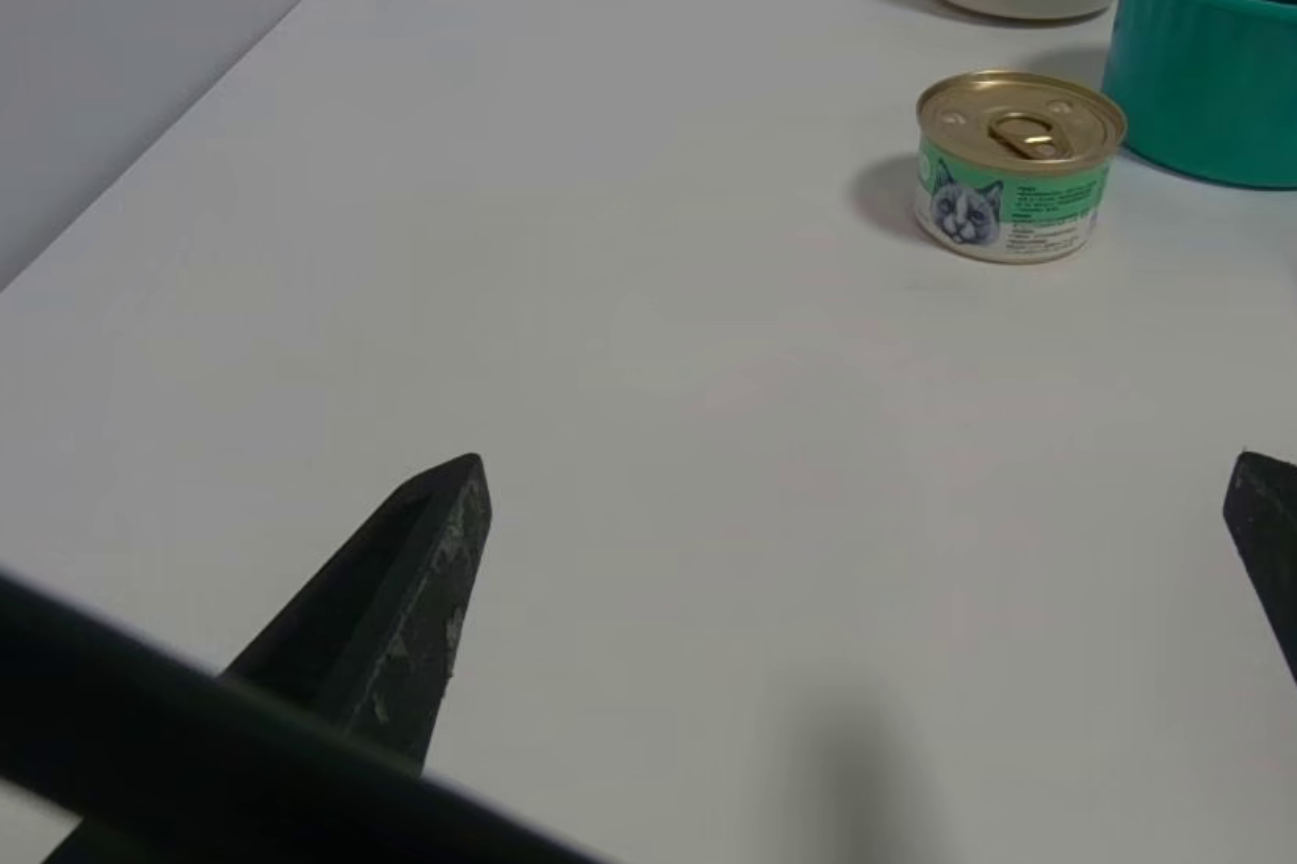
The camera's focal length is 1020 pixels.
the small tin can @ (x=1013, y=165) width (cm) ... 5.7
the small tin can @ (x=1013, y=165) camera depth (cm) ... 30.2
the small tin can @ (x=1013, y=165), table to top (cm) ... 3.7
